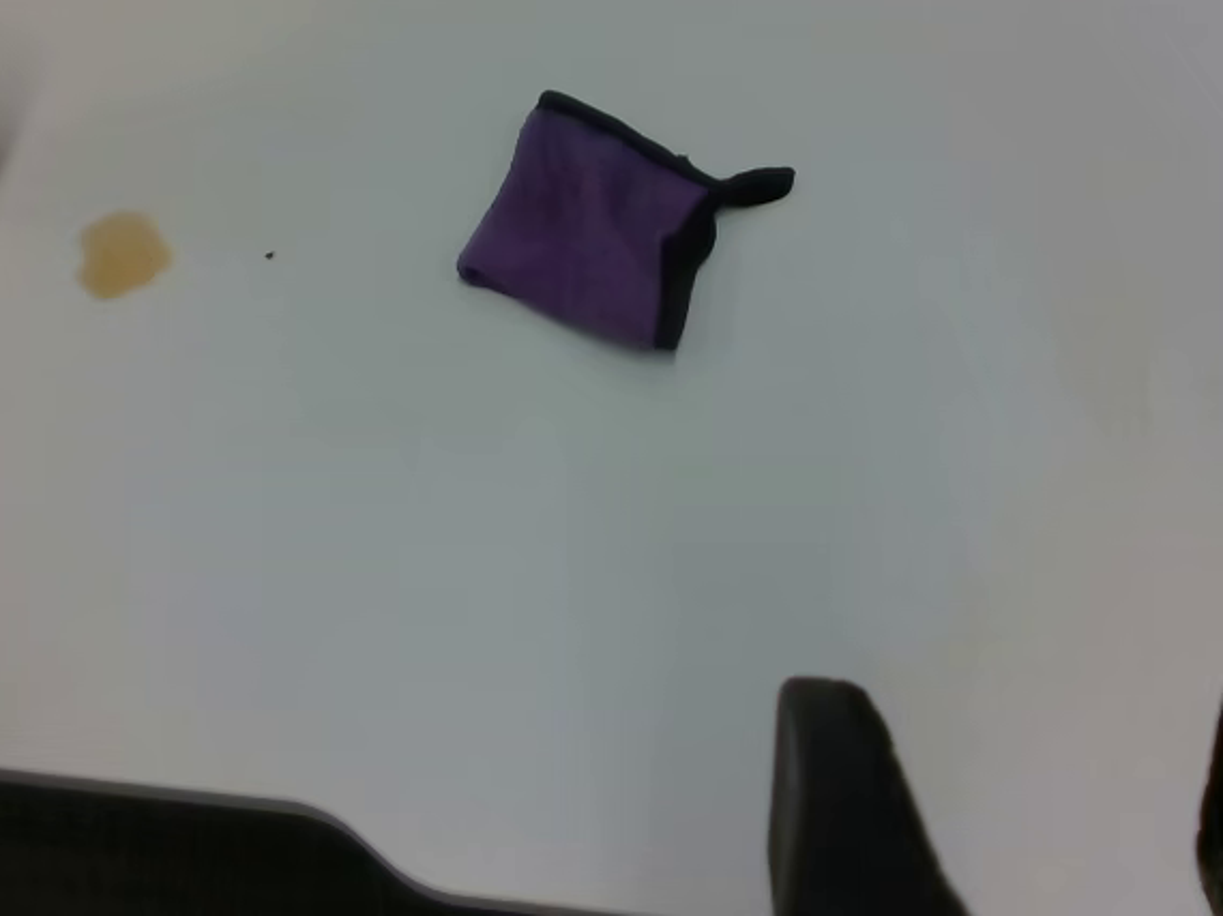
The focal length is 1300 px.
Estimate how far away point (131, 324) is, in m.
0.58
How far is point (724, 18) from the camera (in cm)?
67.7
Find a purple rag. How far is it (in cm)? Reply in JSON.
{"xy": [595, 234], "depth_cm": 59.4}
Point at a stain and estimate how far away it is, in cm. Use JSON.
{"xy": [123, 245], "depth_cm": 59.8}
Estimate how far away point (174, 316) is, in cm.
57.8
